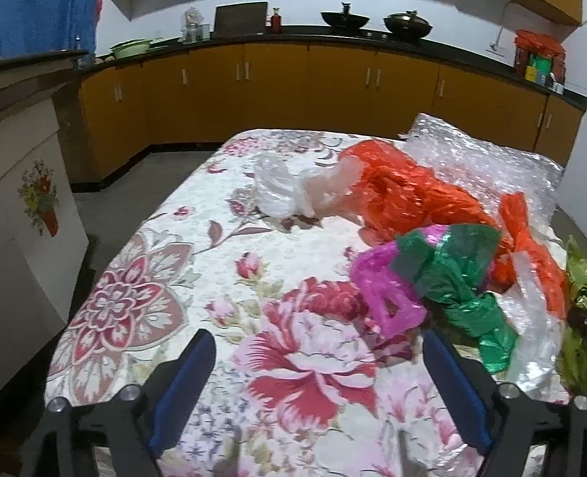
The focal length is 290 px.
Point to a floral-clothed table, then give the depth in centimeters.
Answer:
(171,279), 23.4 centimeters

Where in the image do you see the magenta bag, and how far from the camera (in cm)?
(384, 289), 17.7 cm

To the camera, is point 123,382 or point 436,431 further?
point 123,382

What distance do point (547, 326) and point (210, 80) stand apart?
1860 millimetres

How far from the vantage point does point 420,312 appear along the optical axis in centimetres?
16.7

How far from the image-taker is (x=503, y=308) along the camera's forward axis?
17.2 centimetres

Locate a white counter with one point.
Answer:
(0, 212)

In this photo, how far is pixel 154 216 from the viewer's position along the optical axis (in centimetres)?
31.2

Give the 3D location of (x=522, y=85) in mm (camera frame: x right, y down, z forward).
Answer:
(1341, -972, 1160)

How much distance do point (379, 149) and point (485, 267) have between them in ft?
0.537

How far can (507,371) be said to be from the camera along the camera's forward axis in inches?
5.50

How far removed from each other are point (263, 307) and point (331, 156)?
0.311 m

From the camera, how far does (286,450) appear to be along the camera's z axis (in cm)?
12.9

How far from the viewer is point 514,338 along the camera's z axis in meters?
0.158

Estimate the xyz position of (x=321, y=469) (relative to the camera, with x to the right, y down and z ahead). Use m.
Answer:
(0.012, 0.124, 0.121)

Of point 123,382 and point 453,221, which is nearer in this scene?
point 123,382

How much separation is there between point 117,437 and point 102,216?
5.063 feet

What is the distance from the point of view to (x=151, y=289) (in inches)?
8.80

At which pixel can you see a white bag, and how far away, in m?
[284, 184], 0.301 m

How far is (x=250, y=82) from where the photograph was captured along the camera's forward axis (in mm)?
1518

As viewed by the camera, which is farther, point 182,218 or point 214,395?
point 182,218
